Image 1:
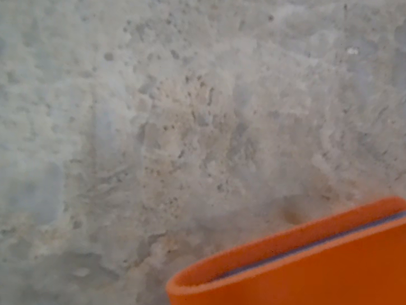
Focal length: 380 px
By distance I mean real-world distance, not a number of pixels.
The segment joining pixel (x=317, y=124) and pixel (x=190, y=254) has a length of 4.1 cm.
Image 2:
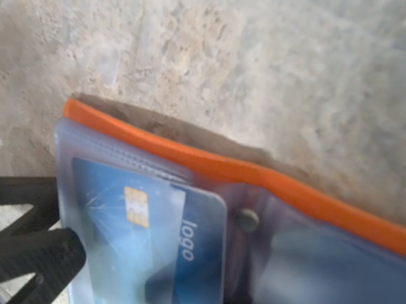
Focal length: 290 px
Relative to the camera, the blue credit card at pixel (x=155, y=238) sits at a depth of 8.8 cm.
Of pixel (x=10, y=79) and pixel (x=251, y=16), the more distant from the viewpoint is pixel (x=10, y=79).
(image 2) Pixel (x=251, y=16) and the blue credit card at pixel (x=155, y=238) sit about 6.3 cm from each other.
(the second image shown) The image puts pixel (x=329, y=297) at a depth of 7.4 cm.
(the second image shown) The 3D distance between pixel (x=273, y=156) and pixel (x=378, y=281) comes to 3.4 cm.
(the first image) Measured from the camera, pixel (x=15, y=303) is 7.9 cm away.
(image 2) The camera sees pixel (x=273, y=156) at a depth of 7.4 cm.
